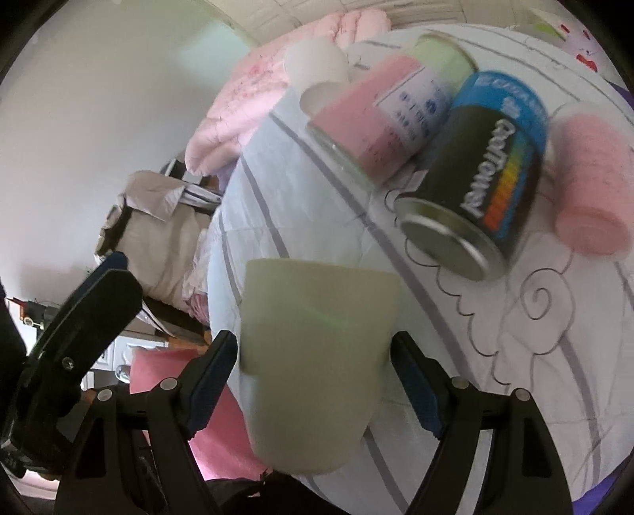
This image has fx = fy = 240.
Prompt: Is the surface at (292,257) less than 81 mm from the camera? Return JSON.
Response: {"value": false}

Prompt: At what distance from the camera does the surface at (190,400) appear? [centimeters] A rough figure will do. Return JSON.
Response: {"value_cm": 6}

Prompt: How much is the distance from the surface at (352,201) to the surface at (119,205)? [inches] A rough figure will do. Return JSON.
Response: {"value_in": 33}

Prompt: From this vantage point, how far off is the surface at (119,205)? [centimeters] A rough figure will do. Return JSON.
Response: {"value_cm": 62}

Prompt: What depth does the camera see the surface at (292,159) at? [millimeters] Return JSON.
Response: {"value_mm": 226}

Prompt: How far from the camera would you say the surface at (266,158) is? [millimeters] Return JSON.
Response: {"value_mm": 253}

